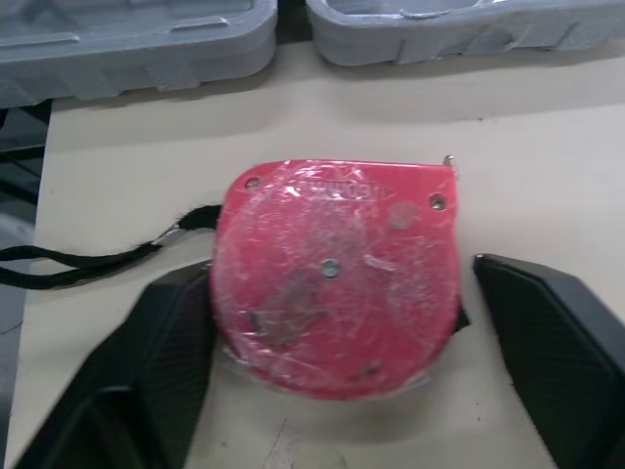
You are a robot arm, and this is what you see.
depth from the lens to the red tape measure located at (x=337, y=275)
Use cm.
8.1 cm
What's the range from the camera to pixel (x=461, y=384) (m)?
0.088 m
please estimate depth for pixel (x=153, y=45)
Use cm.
10.4 cm
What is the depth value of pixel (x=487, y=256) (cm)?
9.6 cm
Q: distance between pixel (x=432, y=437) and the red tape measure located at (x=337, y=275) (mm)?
43 mm
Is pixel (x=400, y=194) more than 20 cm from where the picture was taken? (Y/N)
N
